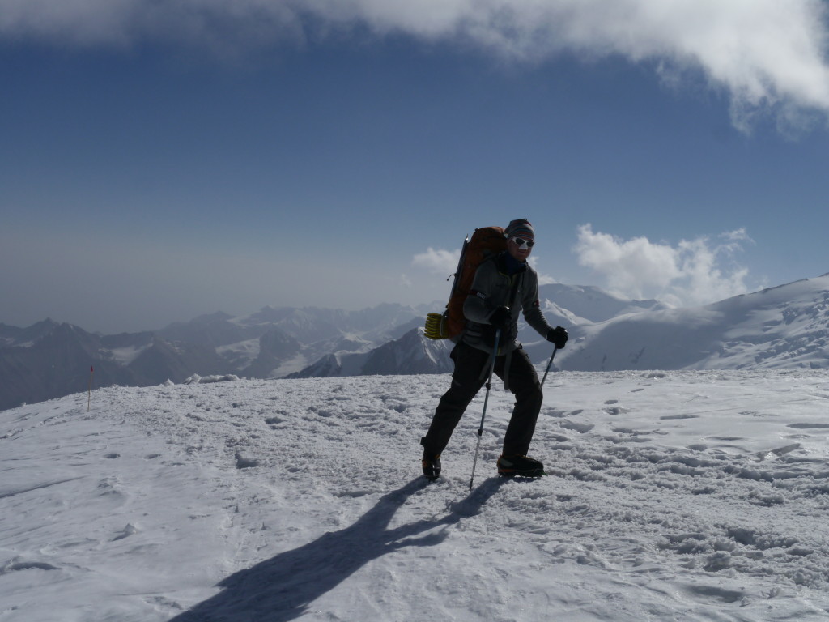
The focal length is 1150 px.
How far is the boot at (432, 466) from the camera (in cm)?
747.0
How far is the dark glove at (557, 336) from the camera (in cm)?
745.0
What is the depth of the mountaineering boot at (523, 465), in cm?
755.0
